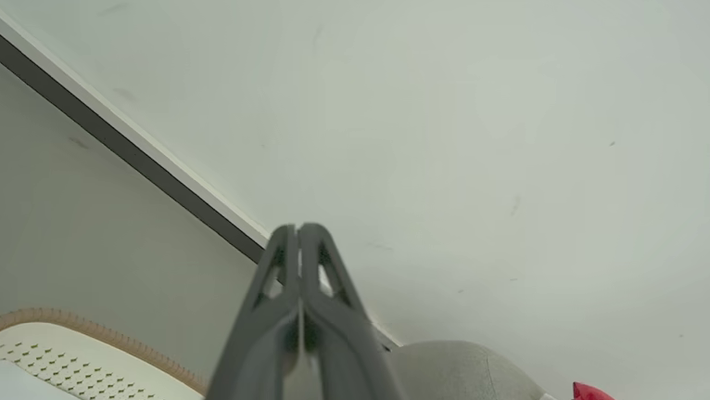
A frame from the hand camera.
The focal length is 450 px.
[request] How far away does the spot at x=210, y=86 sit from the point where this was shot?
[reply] 0.650 meters
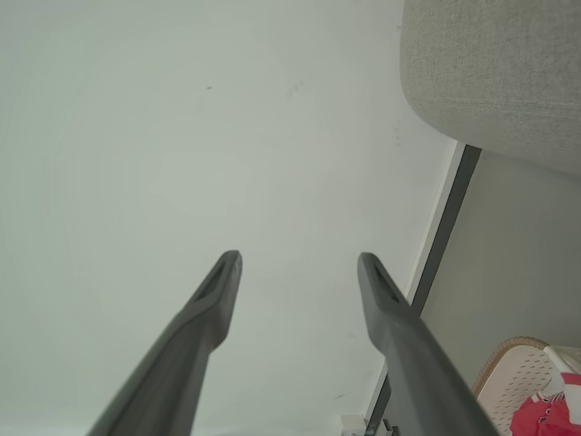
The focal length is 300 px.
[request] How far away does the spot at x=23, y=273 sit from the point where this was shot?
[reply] 0.695 meters
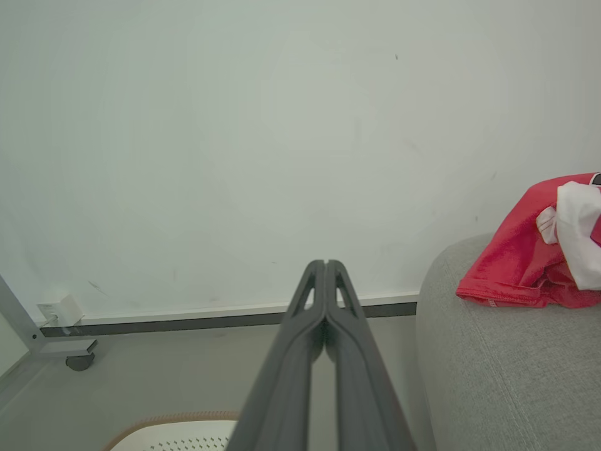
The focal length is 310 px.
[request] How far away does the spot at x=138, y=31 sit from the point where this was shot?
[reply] 0.626 meters
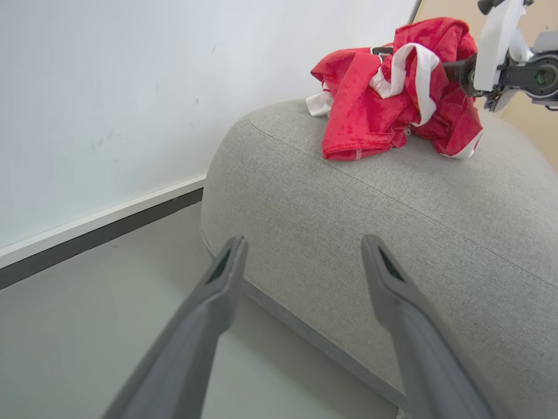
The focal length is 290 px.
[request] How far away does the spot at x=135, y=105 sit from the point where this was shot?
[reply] 0.513 meters
